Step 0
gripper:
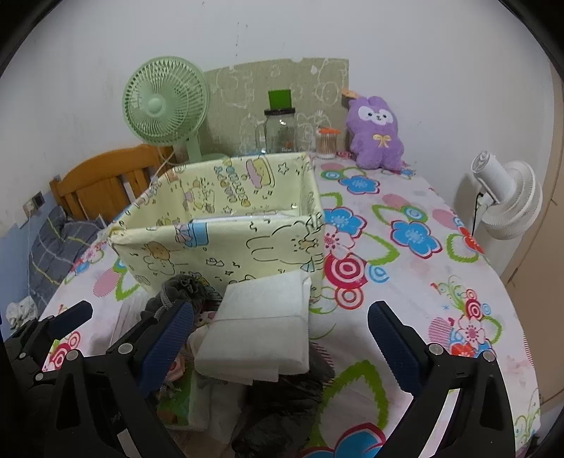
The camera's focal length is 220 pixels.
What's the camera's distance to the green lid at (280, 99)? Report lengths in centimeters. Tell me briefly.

Close to 39.7 centimeters.

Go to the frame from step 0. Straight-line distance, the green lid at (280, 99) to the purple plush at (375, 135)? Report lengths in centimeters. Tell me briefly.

Close to 22.8 centimeters.

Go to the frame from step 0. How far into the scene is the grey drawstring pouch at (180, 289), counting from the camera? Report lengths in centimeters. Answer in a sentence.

The depth is 16.6 centimeters.

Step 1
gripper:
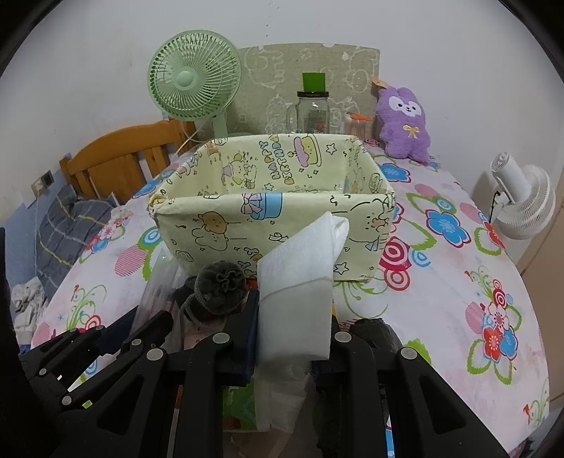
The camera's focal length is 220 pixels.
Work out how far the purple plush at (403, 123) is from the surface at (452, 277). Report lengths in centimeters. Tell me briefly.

Somewhere around 38.2 centimeters.

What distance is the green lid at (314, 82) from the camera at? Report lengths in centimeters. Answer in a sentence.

I'd say 36.8 centimeters.

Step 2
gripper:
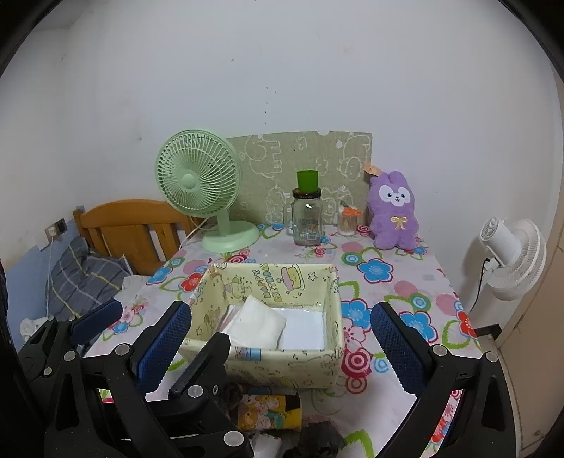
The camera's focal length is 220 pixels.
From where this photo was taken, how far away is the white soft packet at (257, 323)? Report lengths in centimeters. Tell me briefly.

28.7 centimeters, roughly.

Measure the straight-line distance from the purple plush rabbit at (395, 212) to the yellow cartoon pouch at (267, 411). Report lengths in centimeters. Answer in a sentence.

They're about 49.2 centimeters apart.

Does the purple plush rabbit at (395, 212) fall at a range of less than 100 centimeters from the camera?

yes

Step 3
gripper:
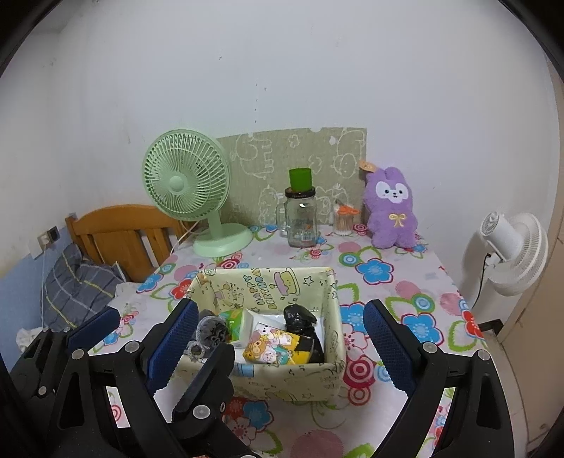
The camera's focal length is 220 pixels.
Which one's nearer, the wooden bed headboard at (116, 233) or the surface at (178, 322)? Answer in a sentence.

The surface at (178, 322) is closer to the camera.

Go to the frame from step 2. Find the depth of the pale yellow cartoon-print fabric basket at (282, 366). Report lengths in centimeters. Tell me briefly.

19.8 centimeters or so.

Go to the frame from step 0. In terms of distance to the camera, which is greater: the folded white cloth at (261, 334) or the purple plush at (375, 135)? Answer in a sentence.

The purple plush, it's more distant.

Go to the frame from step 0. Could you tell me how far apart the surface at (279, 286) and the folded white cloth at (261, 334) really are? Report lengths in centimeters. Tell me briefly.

About 4.3 centimeters.

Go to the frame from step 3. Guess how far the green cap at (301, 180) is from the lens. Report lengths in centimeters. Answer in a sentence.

Its depth is about 46.2 centimeters.

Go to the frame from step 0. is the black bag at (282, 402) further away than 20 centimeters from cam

no

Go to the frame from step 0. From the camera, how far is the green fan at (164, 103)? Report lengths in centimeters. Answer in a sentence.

The depth is 32.2 centimeters.

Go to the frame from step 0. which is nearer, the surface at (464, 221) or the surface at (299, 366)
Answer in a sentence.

The surface at (299, 366) is closer to the camera.

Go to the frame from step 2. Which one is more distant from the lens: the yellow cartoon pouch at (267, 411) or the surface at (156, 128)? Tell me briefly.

Probably the surface at (156, 128).

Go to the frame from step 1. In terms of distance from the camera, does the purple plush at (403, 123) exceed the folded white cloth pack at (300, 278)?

yes

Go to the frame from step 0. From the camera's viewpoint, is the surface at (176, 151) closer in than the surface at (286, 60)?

no

